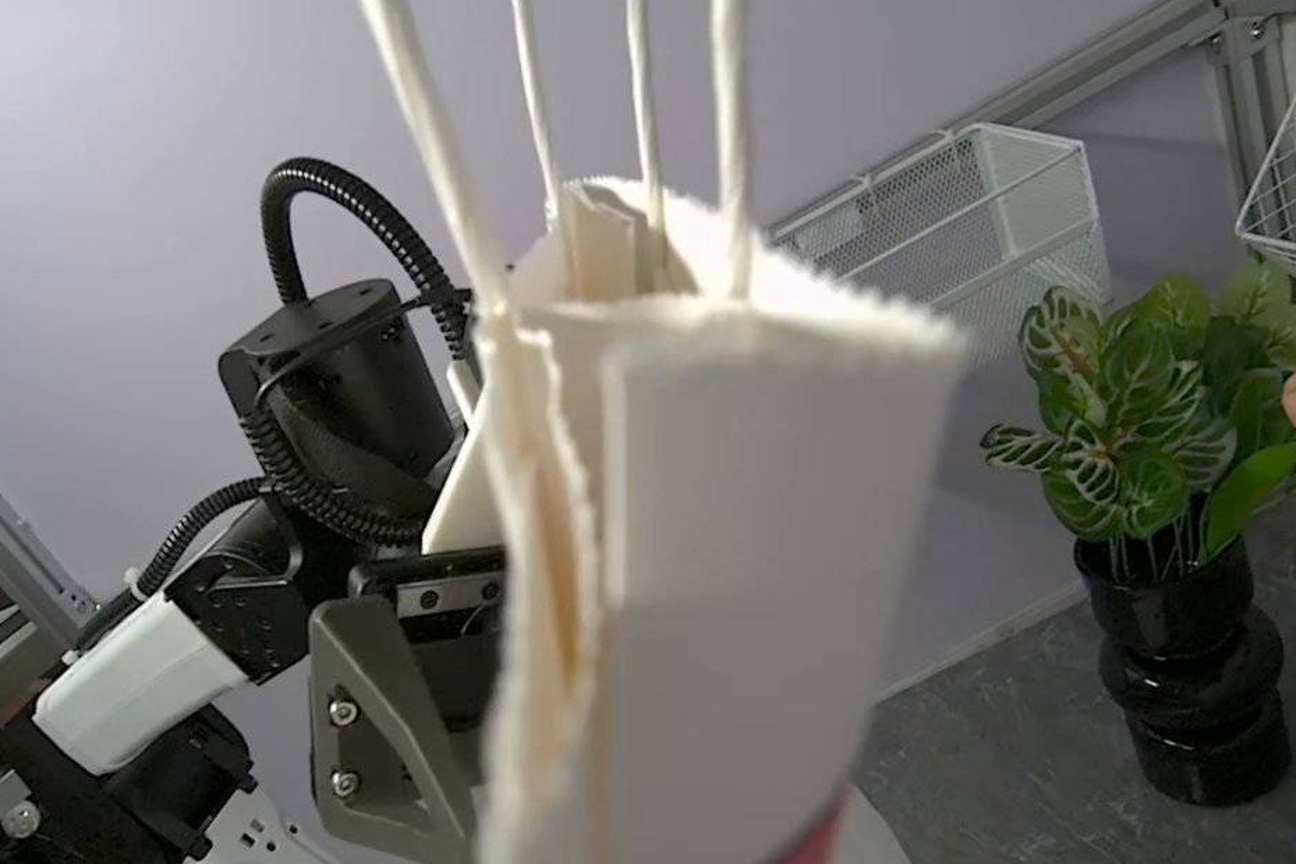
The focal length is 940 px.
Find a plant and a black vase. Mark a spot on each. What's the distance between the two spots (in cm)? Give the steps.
Plant: at (1161, 453), depth: about 48.9 cm
Black vase: at (1189, 640), depth: about 56.3 cm
Difference in the image plane: about 11.3 cm
Depth difference = 56.3 - 48.9 = 7.4 cm
Distance = sqrt(difference in the image plane^2 + depth difference^2) = sqrt(11.3^2 + 7.4^2) = 13.5 cm
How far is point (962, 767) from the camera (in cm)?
74.4
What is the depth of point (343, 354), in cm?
31.4
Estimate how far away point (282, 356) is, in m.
0.314
